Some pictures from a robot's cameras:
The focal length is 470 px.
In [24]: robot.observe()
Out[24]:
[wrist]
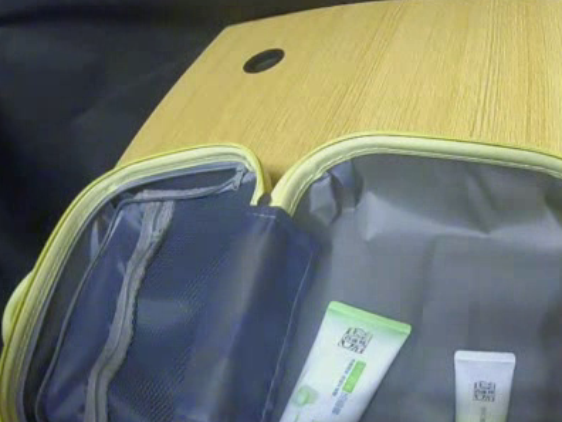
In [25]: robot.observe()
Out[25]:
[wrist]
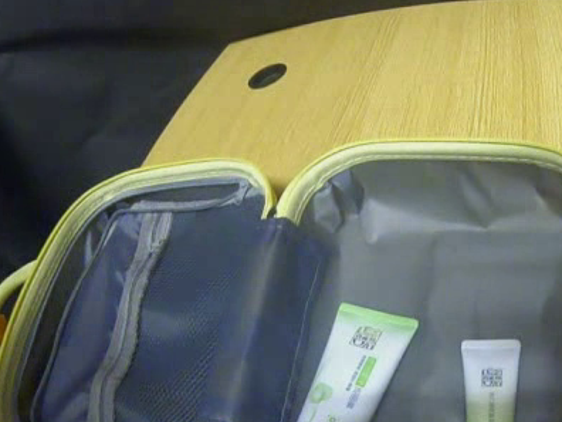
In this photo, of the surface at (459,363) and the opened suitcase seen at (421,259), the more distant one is the opened suitcase seen at (421,259).
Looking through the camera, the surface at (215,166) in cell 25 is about 40.4 centimetres away.
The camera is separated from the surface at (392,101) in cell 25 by 46.1 centimetres.
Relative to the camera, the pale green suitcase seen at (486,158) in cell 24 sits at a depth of 25.9 centimetres.
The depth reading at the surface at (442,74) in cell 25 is 45.6 centimetres.
